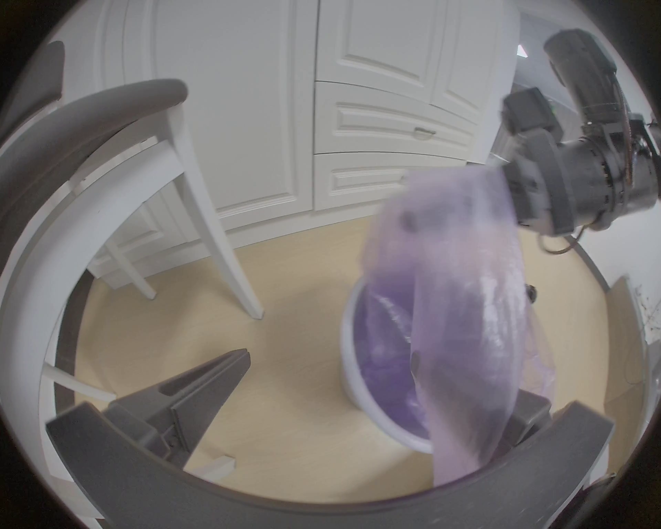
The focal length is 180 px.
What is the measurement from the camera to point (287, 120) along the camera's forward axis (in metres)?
0.334

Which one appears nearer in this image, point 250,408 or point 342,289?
point 250,408

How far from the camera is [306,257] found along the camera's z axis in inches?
21.39

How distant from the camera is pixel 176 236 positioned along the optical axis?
1.324 feet

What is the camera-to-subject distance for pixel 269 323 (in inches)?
15.63

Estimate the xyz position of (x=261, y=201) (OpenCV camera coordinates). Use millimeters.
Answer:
(-191, -178, 465)

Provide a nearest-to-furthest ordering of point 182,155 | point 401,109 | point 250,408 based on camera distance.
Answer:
point 182,155
point 250,408
point 401,109

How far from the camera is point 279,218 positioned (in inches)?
21.30

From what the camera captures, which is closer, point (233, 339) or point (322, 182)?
point (233, 339)

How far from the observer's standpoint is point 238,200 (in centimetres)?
43.0

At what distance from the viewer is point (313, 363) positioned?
1.135ft

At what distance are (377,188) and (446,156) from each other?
0.369 metres

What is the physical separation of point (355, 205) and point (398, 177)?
0.649ft

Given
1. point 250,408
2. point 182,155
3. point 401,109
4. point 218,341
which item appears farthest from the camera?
point 401,109

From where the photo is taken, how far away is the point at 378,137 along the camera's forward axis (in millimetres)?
451

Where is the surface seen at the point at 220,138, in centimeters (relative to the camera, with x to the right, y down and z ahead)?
(-23.9, -27.7, 30.1)

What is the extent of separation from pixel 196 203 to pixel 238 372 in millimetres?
185

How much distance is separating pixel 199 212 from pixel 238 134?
0.269 m

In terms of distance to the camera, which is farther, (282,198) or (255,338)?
(282,198)

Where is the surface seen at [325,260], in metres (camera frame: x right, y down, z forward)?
(-0.014, -0.013, 0.537)

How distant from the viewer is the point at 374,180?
569mm

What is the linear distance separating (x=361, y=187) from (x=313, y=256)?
286mm

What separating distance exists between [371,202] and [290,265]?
0.390 metres
